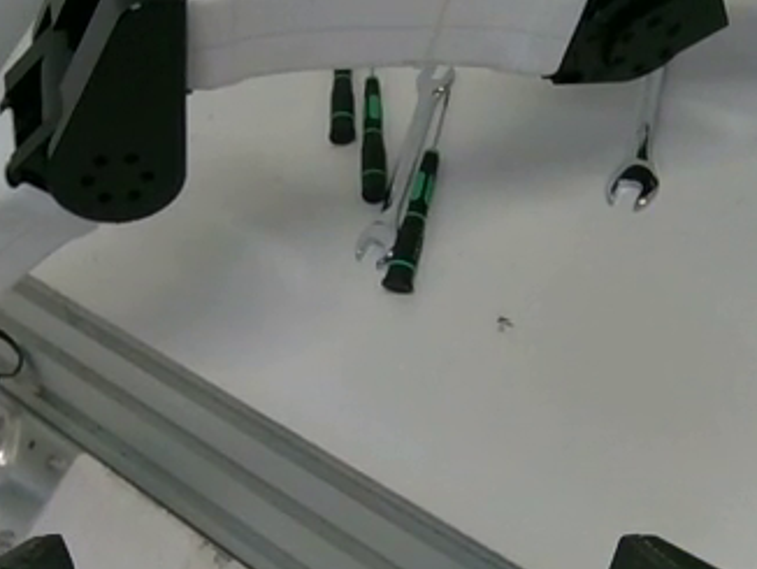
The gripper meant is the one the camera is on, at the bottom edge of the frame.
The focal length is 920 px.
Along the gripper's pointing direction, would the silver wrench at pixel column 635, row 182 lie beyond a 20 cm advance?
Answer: yes
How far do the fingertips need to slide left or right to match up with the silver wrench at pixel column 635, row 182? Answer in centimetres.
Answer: right 16.6 cm
